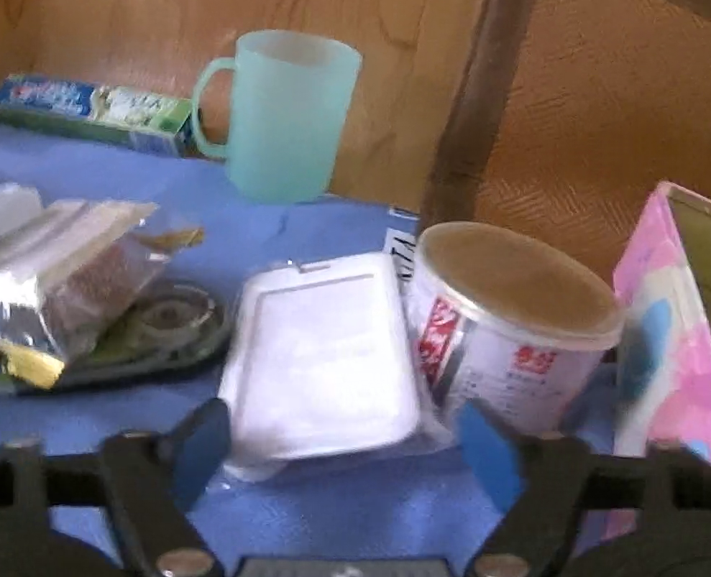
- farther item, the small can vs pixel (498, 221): pixel (498, 221)
